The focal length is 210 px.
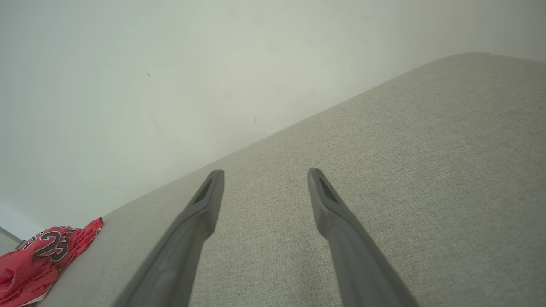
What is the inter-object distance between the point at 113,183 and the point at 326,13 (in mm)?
867

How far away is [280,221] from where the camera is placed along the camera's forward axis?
23.7 cm

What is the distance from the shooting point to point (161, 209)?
1.329ft

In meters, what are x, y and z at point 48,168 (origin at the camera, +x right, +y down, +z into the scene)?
(-0.825, -0.005, 0.723)

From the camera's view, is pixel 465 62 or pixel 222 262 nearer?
pixel 222 262

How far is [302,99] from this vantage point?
57.1cm

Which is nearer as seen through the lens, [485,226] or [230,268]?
[485,226]

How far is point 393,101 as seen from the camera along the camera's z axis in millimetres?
325

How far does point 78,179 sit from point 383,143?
0.991 metres

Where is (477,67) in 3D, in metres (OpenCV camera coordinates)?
(0.311, -0.156, 0.300)

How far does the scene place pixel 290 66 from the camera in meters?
0.528

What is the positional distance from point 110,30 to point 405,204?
70.8cm

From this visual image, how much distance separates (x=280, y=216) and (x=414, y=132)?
18.9cm

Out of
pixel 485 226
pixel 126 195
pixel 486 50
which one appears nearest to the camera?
pixel 485 226

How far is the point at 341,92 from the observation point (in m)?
0.559

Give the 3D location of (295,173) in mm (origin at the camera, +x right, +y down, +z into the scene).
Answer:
(31, 5, 290)

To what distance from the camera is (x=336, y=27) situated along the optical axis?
0.481 m

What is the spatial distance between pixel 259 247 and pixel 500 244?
0.649 feet

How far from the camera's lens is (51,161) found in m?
0.706

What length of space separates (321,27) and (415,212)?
48.0cm

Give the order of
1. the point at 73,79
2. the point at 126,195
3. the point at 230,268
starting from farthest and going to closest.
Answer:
the point at 126,195 > the point at 73,79 > the point at 230,268

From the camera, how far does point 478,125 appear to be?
21.1 cm

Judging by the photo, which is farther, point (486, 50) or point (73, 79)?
point (73, 79)
